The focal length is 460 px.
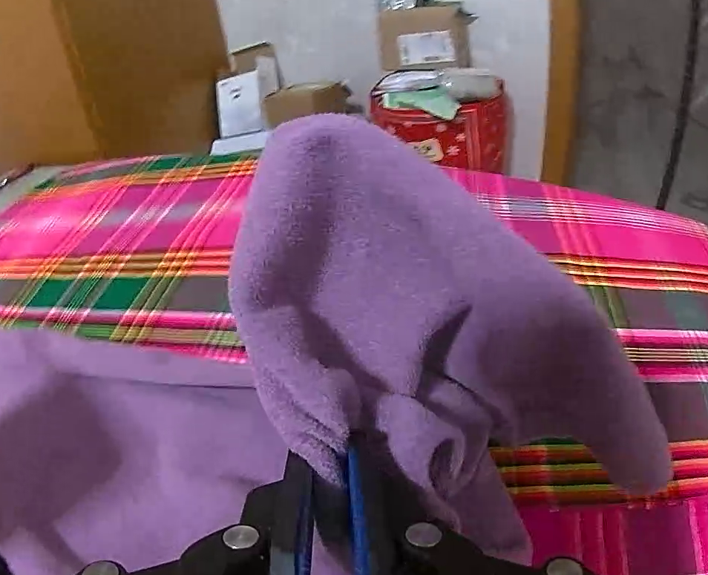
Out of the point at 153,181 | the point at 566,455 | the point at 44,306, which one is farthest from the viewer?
the point at 153,181

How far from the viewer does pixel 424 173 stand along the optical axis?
10.8cm

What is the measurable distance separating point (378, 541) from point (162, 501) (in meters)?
0.131

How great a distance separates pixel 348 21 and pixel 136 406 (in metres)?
1.189

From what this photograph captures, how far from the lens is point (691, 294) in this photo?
23.6 centimetres

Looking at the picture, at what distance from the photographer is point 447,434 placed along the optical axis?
10.8 cm

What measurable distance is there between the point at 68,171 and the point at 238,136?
81.9 centimetres

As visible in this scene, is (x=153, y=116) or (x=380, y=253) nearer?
(x=380, y=253)

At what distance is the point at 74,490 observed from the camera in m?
0.168

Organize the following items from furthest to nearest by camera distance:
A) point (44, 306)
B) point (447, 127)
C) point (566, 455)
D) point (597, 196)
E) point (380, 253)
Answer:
1. point (447, 127)
2. point (597, 196)
3. point (44, 306)
4. point (566, 455)
5. point (380, 253)

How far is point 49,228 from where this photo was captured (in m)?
0.385

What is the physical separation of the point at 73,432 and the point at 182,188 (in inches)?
10.57

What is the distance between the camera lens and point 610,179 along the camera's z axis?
4.376 ft

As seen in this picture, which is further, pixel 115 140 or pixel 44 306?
pixel 115 140

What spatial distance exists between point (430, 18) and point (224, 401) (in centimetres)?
100.8

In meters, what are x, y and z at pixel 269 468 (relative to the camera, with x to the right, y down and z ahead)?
(-0.034, 0.074, 0.174)

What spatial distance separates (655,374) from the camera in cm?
19.5

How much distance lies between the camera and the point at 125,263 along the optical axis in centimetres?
31.6

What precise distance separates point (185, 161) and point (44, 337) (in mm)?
270

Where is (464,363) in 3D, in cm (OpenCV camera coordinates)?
(2.9, 1.9, 11.4)

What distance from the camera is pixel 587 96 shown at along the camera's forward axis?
1.192 metres

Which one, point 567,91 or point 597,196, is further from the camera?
point 567,91

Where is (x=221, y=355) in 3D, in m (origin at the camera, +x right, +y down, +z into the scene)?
(-0.071, 0.036, 0.234)
